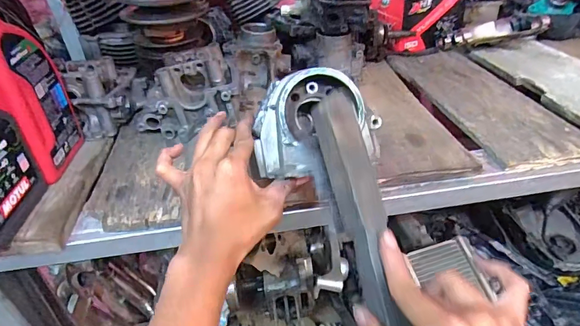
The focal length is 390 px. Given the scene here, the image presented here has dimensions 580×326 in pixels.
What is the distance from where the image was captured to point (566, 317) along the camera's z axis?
86.0cm

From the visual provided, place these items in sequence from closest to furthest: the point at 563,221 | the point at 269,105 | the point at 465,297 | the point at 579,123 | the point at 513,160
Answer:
the point at 465,297 < the point at 269,105 < the point at 513,160 < the point at 579,123 < the point at 563,221

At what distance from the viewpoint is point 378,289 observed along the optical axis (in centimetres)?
29.4

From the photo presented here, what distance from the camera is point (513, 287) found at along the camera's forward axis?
0.955 ft

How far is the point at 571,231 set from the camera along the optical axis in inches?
37.84

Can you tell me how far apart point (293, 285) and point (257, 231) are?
0.540 meters

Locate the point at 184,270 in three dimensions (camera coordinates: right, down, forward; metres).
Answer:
(-0.088, 0.090, 0.331)

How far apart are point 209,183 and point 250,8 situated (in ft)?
1.723

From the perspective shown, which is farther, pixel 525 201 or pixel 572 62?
pixel 525 201

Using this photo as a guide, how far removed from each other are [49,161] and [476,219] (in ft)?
3.259

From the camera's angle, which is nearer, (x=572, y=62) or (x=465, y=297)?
(x=465, y=297)

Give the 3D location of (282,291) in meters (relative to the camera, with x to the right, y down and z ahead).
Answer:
(-0.016, 0.282, 0.865)

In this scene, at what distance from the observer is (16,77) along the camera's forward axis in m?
0.433

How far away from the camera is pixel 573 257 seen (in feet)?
3.021

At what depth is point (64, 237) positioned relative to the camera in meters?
0.450

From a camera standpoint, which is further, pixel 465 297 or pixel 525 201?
pixel 525 201

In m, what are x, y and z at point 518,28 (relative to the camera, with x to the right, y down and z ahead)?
(0.498, -0.293, 0.859)

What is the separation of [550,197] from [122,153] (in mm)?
998

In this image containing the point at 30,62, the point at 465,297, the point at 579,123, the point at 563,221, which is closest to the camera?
the point at 465,297

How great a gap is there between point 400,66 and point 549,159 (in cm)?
35.9

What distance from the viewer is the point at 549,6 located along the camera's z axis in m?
0.852

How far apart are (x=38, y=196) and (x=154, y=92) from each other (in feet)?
0.691

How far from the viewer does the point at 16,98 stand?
436mm
